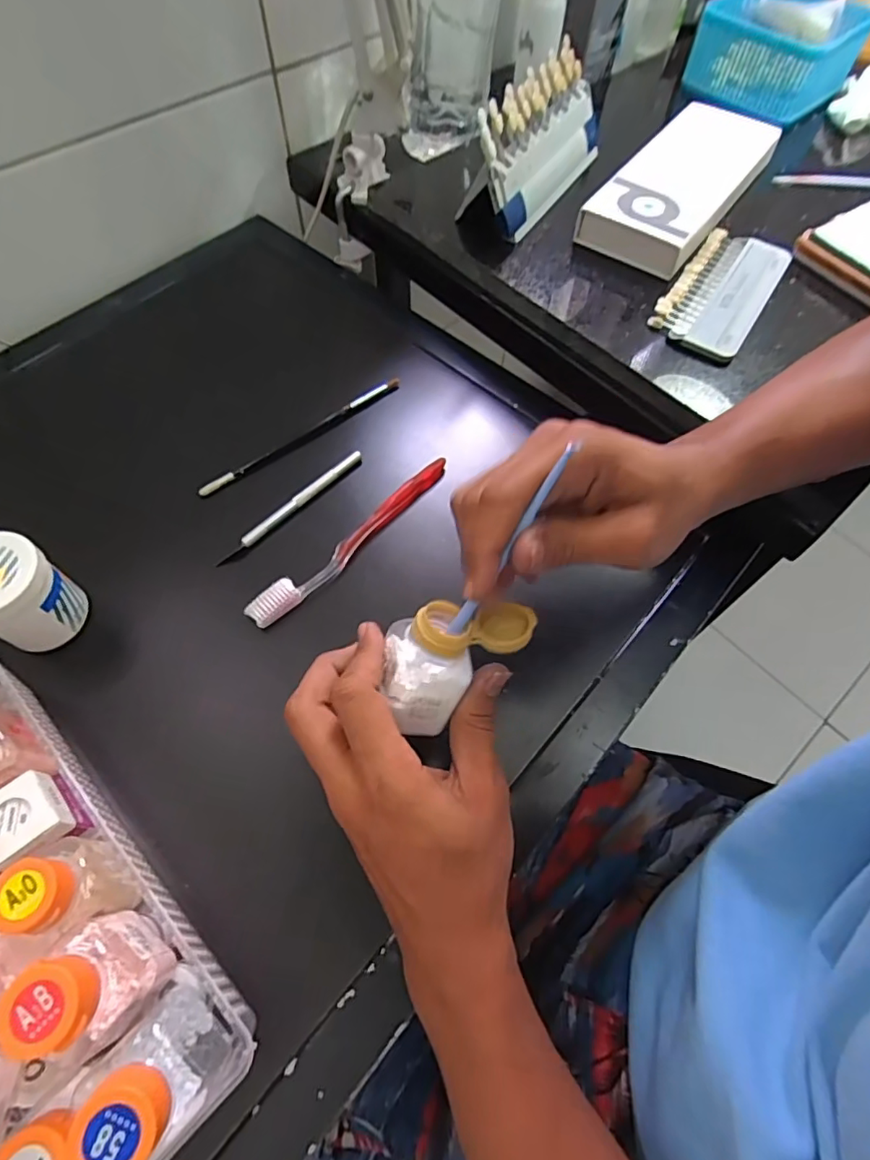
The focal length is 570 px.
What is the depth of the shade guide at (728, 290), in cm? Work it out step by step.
Opposite edges: (752, 237), (685, 349)
Actual span parallel to the image plane: about 10.2 cm
Span in the image = sqrt((752 - 685)^2 + (349 - 237)^2) = 131 px
Depth = focal length * actual span / span in the image = 570 * 10.2 / 131 = 44.4 cm
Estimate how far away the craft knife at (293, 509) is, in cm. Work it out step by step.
Opposite edges: (217, 564), (360, 454)
Actual span parallel to the image plane: about 13.9 cm
Span in the image = sqrt((360 - 217)^2 + (564 - 454)^2) = 180 px
Depth = focal length * actual span / span in the image = 570 * 13.9 / 180 = 44.0 cm
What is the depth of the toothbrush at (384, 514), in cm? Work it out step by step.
Opposite edges: (250, 620), (444, 471)
Actual span parallel to the image plane: about 18.2 cm
Span in the image = sqrt((444 - 250)^2 + (620 - 471)^2) = 245 px
Depth = focal length * actual span / span in the image = 570 * 18.2 / 245 = 42.3 cm
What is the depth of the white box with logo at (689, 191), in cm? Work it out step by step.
Opposite edges: (736, 113), (614, 260)
Actual span parallel to the image plane: about 16.5 cm
Span in the image = sqrt((736 - 614)^2 + (260 - 113)^2) = 191 px
Depth = focal length * actual span / span in the image = 570 * 16.5 / 191 = 49.2 cm
